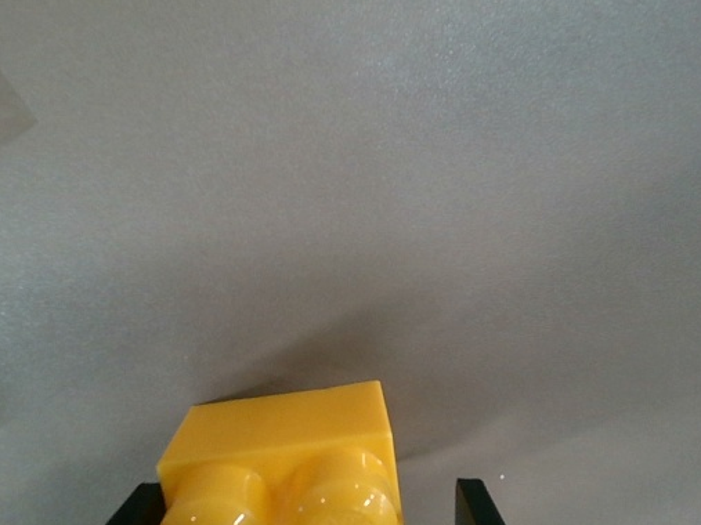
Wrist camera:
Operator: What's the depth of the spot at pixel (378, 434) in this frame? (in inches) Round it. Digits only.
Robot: 5
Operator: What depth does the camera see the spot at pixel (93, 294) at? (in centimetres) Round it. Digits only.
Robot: 16
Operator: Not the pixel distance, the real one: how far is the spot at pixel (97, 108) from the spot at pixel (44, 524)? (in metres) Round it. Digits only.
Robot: 0.13
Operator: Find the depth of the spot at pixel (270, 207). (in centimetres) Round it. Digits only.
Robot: 16
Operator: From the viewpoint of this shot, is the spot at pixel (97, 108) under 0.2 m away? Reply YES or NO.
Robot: YES
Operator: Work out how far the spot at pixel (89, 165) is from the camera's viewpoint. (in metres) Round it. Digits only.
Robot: 0.16
